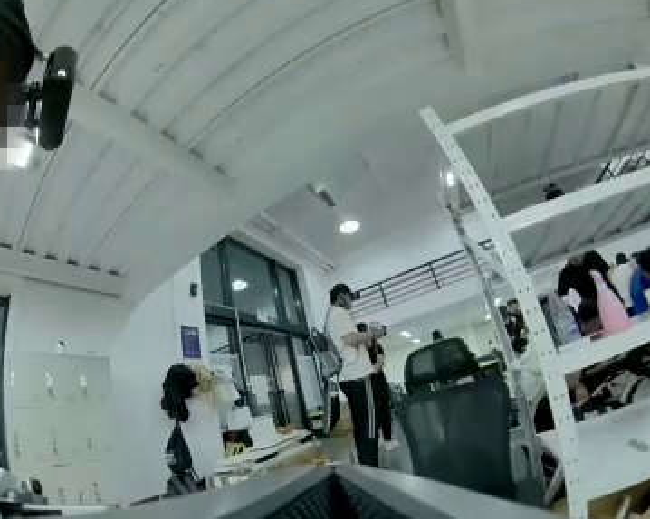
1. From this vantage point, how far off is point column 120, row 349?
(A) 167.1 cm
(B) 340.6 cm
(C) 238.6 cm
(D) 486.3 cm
C
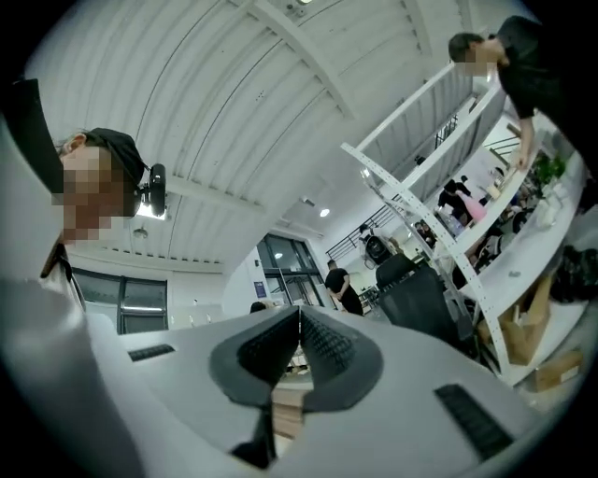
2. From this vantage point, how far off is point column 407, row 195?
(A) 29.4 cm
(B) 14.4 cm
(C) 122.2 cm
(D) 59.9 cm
D
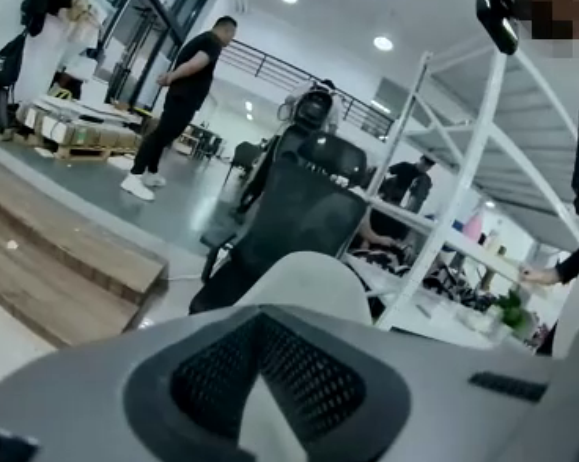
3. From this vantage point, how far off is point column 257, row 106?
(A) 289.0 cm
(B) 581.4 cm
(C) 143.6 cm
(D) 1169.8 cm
B
